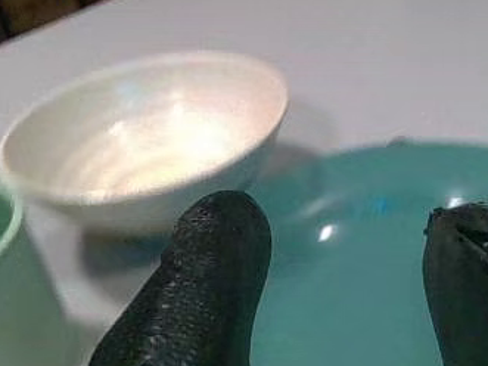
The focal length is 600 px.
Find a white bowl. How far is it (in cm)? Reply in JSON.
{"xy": [155, 133], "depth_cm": 37.3}
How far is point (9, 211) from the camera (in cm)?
24.2
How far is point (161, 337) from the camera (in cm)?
6.3
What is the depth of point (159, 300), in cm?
6.8
